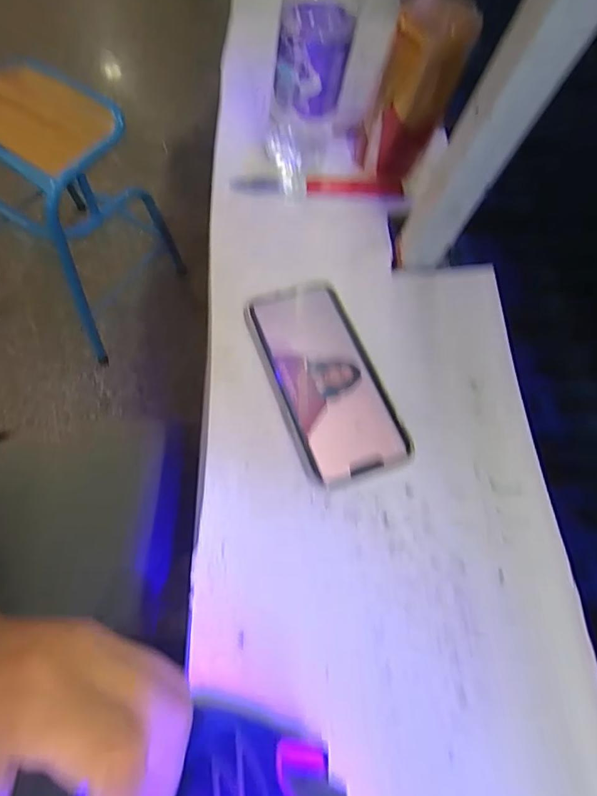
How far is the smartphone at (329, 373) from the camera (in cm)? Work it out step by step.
Opposite edges: (287, 288), (365, 475)
Real span across the line of sight ~ 15.8 cm
Span in pixels = sqrt((365 - 287)**2 + (475 - 288)**2) = 203 px
Focal length ~ 480 px
Depth = focal length * real span / span in pixels = 480 * 15.8 / 203 = 37.4 cm
